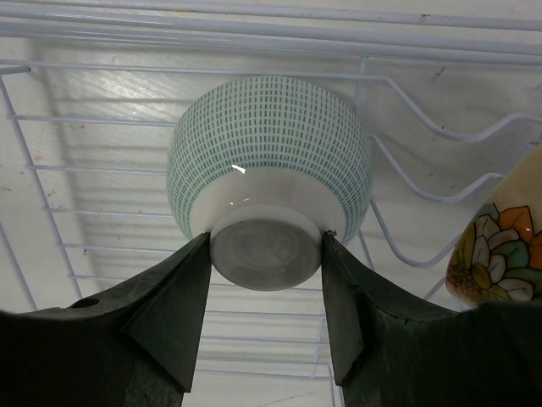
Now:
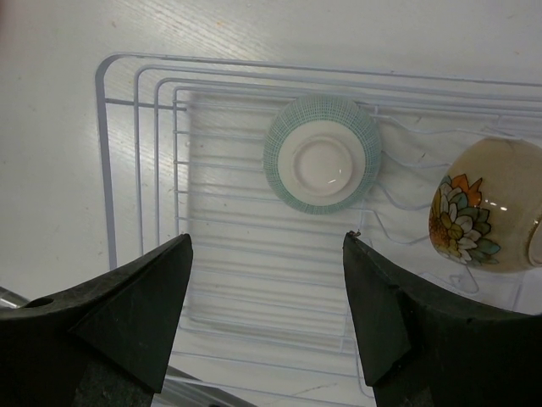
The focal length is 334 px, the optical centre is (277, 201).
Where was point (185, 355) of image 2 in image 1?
hidden
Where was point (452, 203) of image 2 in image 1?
[498, 255]
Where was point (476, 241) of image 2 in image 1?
hidden
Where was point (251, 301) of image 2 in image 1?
hidden
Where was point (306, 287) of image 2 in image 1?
[268, 306]
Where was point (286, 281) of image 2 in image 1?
[241, 301]
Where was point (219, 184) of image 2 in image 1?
[124, 188]
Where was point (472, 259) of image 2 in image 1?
hidden
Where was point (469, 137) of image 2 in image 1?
[507, 103]
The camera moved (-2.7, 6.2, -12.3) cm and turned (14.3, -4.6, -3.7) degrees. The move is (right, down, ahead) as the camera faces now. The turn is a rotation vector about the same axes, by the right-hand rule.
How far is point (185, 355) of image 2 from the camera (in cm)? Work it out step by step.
Match in image 1: hidden, so can't triangulate
Depth by eye ≈ 42.1 cm
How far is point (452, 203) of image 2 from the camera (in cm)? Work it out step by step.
Match in image 1: (498, 255)
Lens distortion: small
Corrected for the turn = (498, 255) rotated by (-14.3, 4.6, 3.7) degrees = (553, 371)
Parallax in y = 371 − 203 = 168 px
Pixels from centre = 371 − 201 = 170 px
Depth = (focal length × move down − pixels from centre × move ahead) / parallax = (334 × 6.2 − 170 × (-12.3)) / 168 = (2070.8 − (-2091)) / 168 = 4161.8 / 168 = 24.8 cm
